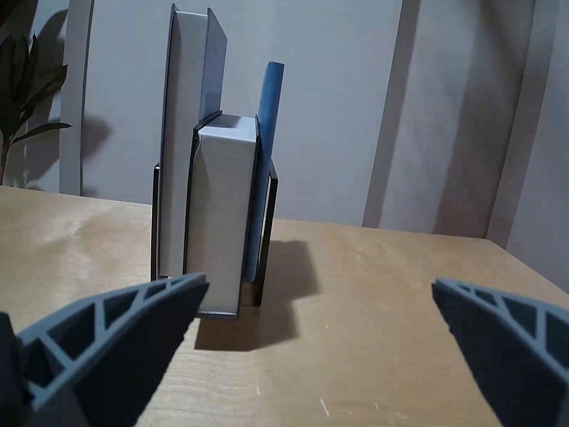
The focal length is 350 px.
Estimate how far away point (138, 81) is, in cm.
144.6
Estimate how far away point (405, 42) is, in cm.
159.2
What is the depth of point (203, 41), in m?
0.266
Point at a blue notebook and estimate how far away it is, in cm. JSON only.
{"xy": [269, 103], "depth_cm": 29.9}
